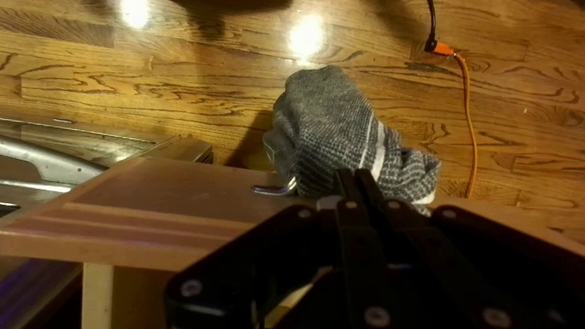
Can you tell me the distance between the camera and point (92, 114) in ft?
3.191

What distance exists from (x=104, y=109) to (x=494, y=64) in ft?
3.858

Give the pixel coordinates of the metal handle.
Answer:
(274, 189)

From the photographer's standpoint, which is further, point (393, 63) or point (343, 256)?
point (393, 63)

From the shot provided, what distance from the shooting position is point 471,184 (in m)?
1.107

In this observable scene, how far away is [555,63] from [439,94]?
1.230 feet

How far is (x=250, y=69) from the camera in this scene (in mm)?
994

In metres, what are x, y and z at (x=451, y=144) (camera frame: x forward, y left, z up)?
(1.069, -0.501, 0.068)

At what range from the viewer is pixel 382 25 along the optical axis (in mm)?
990

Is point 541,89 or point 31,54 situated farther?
point 541,89

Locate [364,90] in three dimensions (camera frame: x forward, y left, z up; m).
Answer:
(1.022, -0.212, 0.230)

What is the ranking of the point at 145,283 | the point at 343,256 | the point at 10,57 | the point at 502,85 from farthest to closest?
the point at 502,85, the point at 10,57, the point at 145,283, the point at 343,256

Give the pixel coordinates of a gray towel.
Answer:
(329, 114)

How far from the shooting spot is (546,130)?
3.566ft

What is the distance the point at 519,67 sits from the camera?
3.403 ft

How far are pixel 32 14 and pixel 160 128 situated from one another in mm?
442

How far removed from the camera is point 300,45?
988mm

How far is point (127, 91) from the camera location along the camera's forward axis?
38.33 inches

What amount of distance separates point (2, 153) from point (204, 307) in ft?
1.649
